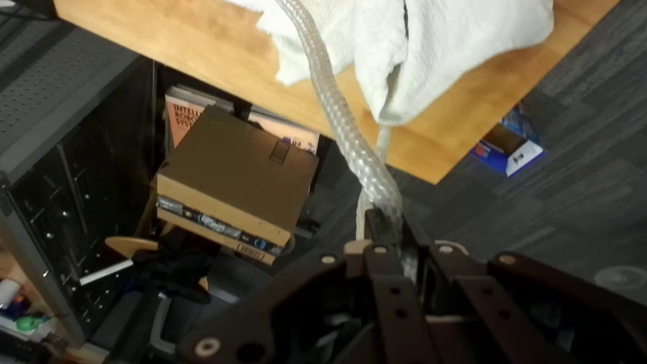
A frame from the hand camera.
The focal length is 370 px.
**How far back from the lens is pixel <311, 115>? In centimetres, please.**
around 49.6 centimetres

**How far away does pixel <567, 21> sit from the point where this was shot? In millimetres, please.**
around 341 millimetres

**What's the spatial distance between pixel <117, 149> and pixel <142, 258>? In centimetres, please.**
around 51.9 centimetres

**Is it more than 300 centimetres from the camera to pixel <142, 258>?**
nope

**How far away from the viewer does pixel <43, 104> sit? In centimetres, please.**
around 107.2 centimetres

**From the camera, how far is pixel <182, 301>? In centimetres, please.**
around 151.7 centimetres

